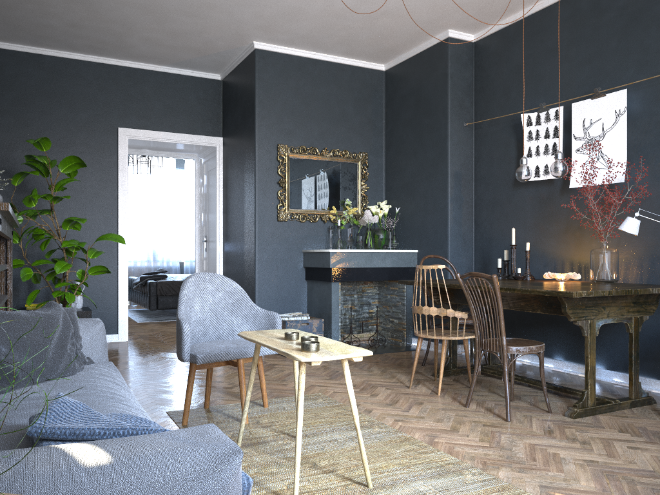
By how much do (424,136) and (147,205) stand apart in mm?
6596

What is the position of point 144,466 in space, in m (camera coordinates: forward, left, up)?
(0.89, 0.29, -0.33)

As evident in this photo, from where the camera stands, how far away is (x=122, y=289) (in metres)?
6.08

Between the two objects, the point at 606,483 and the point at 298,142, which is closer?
the point at 606,483

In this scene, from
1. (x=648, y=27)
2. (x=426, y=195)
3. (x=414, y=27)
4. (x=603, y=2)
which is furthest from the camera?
(x=426, y=195)

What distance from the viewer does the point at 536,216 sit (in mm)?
4765

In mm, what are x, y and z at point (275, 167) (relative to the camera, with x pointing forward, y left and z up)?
(5703, 543, 885)

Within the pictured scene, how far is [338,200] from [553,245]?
89.1 inches

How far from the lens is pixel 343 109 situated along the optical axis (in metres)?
6.05

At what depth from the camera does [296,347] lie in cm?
227

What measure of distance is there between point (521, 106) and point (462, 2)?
995 millimetres

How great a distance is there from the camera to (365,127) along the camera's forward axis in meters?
6.18

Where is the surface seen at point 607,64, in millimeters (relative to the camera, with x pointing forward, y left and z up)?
(4175, -2027, 1402)

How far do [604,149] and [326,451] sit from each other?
9.72 feet

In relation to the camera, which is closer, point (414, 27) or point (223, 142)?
point (414, 27)

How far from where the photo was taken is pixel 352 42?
560 centimetres

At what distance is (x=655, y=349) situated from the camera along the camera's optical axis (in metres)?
3.85

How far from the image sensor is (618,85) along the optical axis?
4097mm

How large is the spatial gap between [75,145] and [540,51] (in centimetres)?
457

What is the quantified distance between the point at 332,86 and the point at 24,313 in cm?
446

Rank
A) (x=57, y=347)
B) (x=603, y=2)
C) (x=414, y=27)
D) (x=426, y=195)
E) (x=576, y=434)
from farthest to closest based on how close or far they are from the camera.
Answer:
(x=426, y=195) → (x=414, y=27) → (x=603, y=2) → (x=576, y=434) → (x=57, y=347)

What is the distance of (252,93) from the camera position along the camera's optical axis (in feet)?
18.7

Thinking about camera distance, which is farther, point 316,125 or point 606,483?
point 316,125
